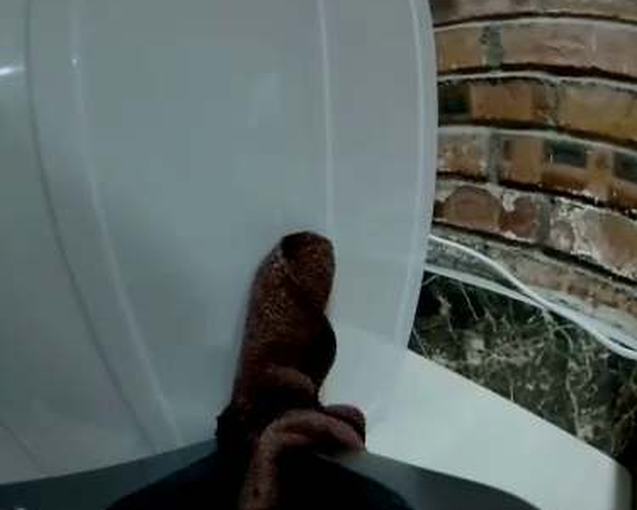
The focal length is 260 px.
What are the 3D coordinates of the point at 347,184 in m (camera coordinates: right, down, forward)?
(0.013, -0.032, 0.120)

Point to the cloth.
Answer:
(284, 359)

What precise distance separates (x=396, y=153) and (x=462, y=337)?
0.26 metres

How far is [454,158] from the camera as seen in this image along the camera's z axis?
295mm

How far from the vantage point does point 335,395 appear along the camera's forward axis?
15.7cm

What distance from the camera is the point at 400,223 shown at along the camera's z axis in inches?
6.17

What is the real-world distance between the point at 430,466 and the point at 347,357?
15.6 cm

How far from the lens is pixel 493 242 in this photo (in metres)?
0.28

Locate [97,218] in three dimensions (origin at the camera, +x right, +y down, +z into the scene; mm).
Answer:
(-61, -14, 57)

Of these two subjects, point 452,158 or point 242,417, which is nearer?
point 242,417

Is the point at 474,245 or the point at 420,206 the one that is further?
the point at 474,245

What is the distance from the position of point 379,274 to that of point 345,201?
0.06 meters

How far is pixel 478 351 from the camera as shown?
0.28 metres

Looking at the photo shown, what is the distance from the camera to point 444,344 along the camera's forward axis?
316 millimetres

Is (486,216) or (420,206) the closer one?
(420,206)

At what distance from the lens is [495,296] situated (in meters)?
0.27

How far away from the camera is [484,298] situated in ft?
0.91

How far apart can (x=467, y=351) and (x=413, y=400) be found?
0.09 metres
